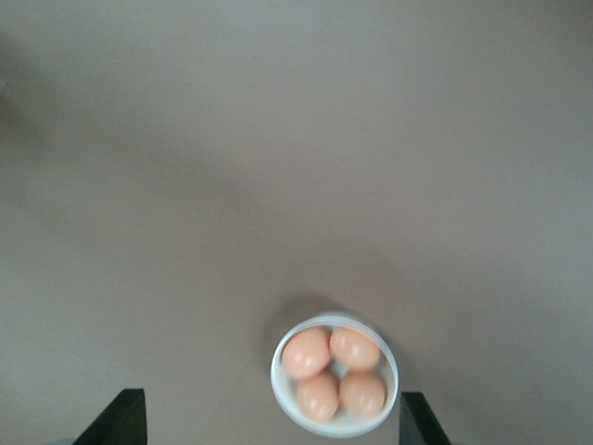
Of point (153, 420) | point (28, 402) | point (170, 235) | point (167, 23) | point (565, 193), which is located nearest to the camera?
point (565, 193)

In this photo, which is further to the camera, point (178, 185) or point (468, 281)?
point (178, 185)

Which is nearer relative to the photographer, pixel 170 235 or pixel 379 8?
pixel 379 8

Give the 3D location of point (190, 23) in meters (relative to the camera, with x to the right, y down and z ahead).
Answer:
(-0.100, -0.187, 0.417)

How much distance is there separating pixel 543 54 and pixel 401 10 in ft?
0.40

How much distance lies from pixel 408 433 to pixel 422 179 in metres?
0.30

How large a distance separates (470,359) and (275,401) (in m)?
0.21

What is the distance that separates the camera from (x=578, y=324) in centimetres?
39.0

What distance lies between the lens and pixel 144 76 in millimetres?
436

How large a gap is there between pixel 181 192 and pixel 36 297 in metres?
0.23

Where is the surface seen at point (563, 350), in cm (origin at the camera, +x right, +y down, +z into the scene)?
(25.2, 12.0, 39.7)

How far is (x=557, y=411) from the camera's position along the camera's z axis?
0.41 metres

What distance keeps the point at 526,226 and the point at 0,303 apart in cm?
59.0

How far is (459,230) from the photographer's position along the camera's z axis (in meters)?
0.40

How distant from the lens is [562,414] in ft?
1.34

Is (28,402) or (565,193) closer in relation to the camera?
(565,193)

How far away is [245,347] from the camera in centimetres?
46.6

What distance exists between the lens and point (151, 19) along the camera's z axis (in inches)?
16.73

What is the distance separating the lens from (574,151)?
367 mm

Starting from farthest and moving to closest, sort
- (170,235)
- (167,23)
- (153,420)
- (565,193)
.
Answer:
(153,420) → (170,235) → (167,23) → (565,193)

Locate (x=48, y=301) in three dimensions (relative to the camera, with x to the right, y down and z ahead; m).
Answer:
(-0.291, 0.093, 0.509)

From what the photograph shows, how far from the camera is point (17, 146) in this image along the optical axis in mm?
481

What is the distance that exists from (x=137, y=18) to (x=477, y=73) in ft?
1.05
